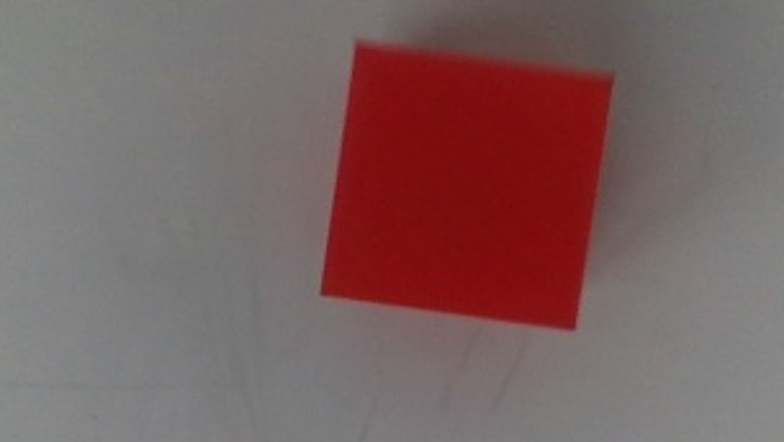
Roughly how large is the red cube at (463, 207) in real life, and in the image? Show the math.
Physical span ≈ 4.8 cm
Opposite edges: (449, 312), (484, 60)
Apparent span = √((484 - 449)² + (312 - 60)²) = 254 px
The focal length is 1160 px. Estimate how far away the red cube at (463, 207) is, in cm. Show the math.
Depth = focal length · physical span / apparent span = 1160 · 4.8 / 254 = 21.9 cm
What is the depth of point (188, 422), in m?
0.271
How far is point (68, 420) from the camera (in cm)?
27.2
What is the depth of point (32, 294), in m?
0.271
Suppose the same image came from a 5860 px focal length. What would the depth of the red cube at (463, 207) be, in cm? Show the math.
Depth = focal length · physical span / apparent span = 5860 · 4.8 / 254 = 110.7 cm
